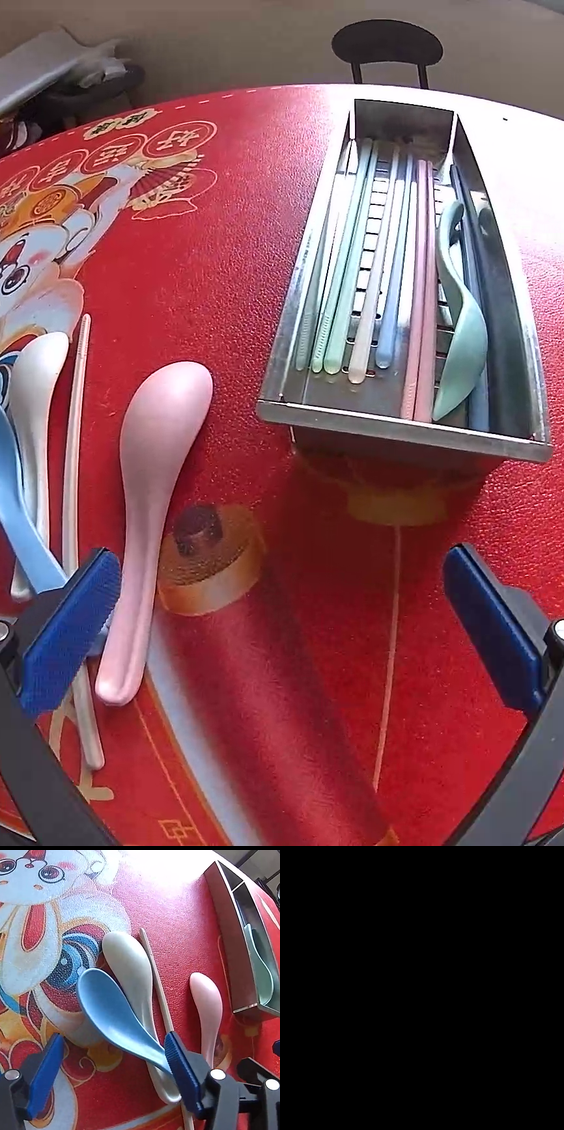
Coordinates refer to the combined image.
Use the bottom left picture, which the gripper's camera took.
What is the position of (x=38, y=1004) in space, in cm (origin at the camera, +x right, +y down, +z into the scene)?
(-6.9, 1.0, 12.4)

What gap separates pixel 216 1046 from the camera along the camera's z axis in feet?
0.628

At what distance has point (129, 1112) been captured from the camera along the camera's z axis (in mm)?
130

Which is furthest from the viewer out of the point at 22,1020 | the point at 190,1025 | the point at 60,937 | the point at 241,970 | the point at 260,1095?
the point at 241,970

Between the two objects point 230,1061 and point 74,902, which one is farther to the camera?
point 230,1061

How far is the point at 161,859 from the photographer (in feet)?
0.876

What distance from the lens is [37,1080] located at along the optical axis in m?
0.070

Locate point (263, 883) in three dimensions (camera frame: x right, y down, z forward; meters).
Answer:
(0.932, -0.751, 1.095)

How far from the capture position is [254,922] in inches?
11.84

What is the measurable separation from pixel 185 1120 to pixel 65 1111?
103mm

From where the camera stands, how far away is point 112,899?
0.187 metres

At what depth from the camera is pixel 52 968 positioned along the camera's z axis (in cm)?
13.7

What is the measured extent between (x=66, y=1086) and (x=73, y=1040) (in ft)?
0.106

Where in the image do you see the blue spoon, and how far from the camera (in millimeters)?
(112, 1011), 135 millimeters

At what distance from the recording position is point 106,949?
0.154 meters

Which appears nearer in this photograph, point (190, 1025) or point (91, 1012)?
point (91, 1012)

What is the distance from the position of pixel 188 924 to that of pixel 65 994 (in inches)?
6.71

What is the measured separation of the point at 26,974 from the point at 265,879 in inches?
72.11
